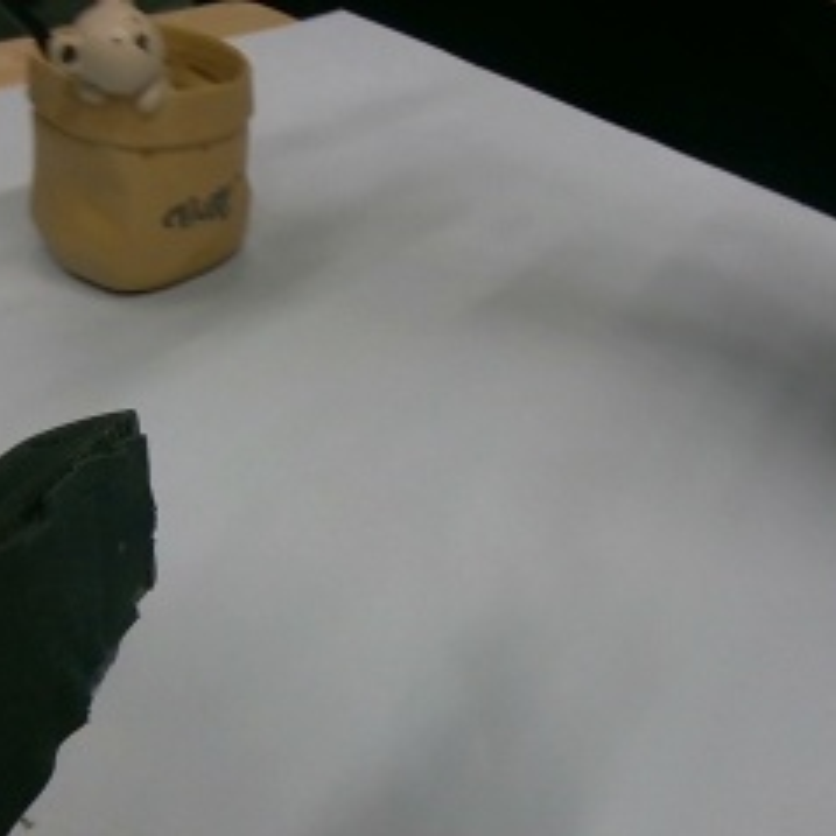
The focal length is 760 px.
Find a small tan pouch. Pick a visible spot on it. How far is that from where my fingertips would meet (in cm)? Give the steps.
Where the fingertips would meet: pixel (505, 470), depth ≈ 11.4 cm
Small tan pouch: pixel (138, 208), depth ≈ 27.2 cm
Forward = object depth - fingertip depth = 27.2 - 11.4 = 15.8 cm
Right of the fingertips ≈ -11.8 cm
Down from the fingertips ≈ -8.4 cm
Distance = sqrt(forward^2 + right^2 + down^2) = sqrt(15.8^2 + (-11.8)^2 + (-8.4)^2) = 21.4 cm
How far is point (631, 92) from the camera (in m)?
0.781
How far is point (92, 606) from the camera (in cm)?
7.6
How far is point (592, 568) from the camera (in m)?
0.247
